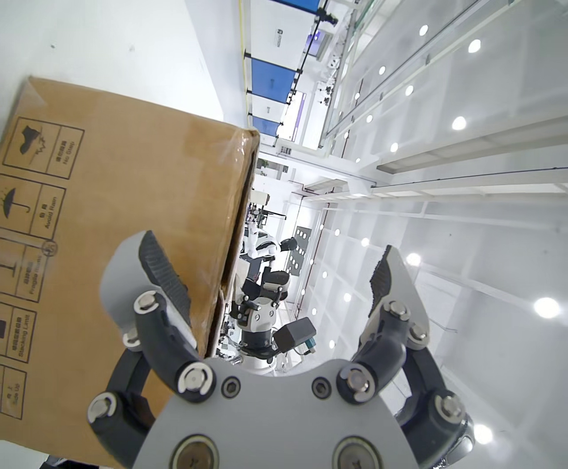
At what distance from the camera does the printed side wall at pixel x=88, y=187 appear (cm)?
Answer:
16.3 cm.
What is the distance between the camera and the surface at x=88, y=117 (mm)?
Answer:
164 mm.
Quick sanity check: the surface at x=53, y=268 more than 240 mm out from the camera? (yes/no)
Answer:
No.
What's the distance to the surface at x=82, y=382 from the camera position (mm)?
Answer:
164 mm.
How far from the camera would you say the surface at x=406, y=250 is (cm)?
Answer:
697.6 cm.
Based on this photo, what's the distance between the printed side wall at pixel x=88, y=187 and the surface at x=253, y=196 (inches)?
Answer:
43.3 in.
